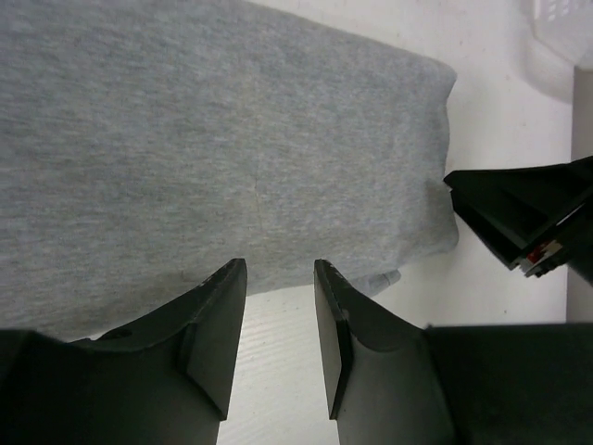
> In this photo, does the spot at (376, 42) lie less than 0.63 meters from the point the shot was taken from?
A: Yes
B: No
A
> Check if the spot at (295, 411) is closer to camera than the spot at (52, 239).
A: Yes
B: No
B
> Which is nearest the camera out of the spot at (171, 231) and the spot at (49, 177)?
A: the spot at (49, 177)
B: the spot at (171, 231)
A
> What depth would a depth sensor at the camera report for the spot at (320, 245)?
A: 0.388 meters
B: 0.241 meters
B
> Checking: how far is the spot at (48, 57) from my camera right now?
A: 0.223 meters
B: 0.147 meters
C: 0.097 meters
B
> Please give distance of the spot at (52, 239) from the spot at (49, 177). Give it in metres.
0.026 meters
